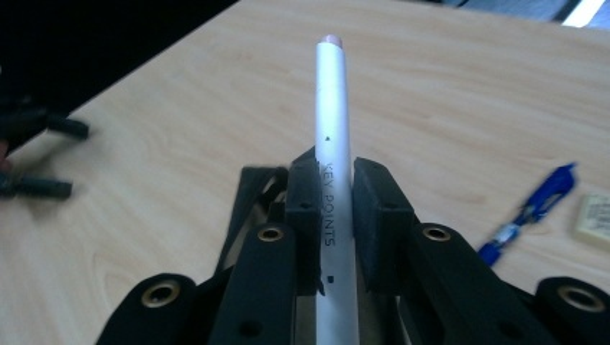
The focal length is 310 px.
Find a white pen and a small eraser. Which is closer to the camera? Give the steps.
White pen: at (337, 302), depth ≈ 8.9 cm
Small eraser: at (592, 233), depth ≈ 18.8 cm
Depths: 8.9 < 18.8
Answer: white pen
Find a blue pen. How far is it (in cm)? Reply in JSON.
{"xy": [553, 190], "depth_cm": 21.3}
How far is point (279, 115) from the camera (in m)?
0.334
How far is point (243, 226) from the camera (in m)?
0.172
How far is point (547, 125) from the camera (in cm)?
25.6
